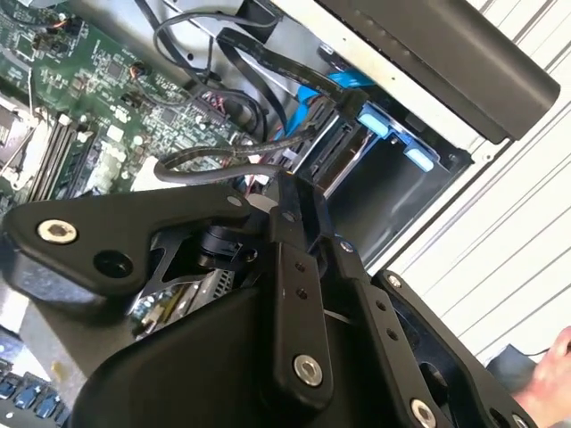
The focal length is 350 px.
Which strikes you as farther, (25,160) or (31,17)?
(25,160)

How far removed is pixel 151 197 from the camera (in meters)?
0.092

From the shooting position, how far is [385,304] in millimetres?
97

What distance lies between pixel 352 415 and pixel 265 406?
0.061 ft

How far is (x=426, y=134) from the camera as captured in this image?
18.2 cm

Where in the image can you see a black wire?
[214, 175]

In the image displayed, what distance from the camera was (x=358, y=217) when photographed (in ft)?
0.809

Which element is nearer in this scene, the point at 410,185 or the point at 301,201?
the point at 301,201

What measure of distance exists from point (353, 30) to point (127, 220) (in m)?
0.127

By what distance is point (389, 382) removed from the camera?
71 millimetres

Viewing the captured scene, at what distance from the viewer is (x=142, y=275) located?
0.232ft

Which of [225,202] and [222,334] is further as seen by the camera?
[225,202]

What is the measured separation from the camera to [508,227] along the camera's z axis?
359 millimetres

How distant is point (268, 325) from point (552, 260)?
41.5 cm

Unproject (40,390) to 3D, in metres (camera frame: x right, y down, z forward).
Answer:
(-0.239, 0.174, 0.342)

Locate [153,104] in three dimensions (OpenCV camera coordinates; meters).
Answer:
(-0.120, -0.099, 0.323)

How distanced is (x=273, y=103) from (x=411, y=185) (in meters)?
0.103

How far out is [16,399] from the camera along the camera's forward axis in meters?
0.338
